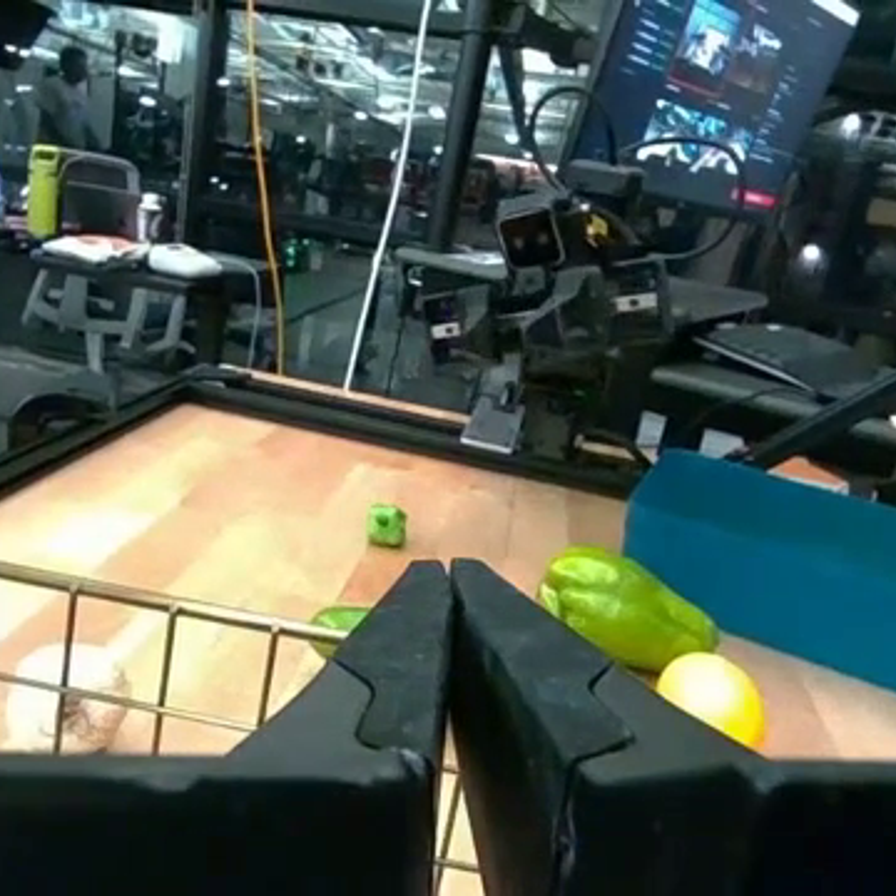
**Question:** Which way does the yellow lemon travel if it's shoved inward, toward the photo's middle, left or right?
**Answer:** Left

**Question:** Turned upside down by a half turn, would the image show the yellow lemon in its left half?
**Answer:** Yes

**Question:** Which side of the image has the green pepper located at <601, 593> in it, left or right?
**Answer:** Right

